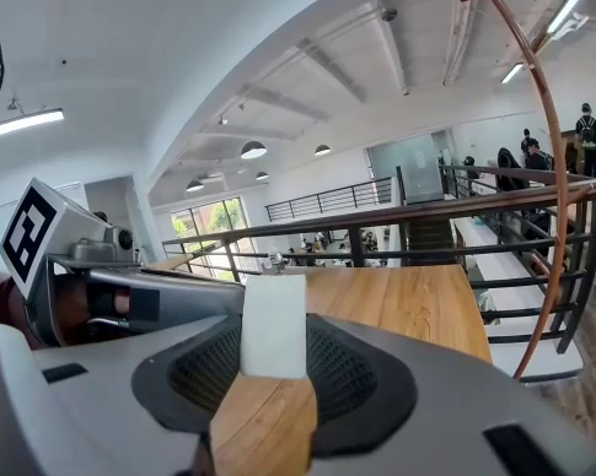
pixel (180,128) to the block at (274,325) straight line	2.10 m
pixel (143,228) distance from pixel (397,293)	3.64 m
pixel (397,293) camera depth	0.62 m
the block at (274,325) range from camera	0.10 m
